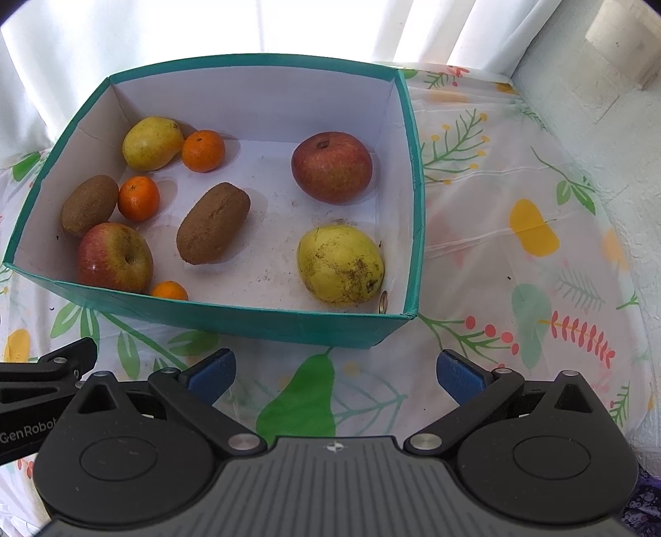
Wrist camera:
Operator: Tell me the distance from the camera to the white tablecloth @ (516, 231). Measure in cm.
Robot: About 28.7 centimetres.
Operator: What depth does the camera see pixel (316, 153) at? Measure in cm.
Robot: Depth: 23.5 centimetres.
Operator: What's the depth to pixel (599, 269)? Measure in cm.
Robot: About 28.6 centimetres.
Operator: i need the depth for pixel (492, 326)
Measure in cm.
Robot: The depth is 25.1 centimetres.
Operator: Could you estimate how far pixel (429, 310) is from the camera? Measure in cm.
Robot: I'd say 25.1 centimetres.
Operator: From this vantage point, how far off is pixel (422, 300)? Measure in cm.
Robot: Maybe 25.3 centimetres.
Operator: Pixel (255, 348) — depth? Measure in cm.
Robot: 22.9 centimetres.
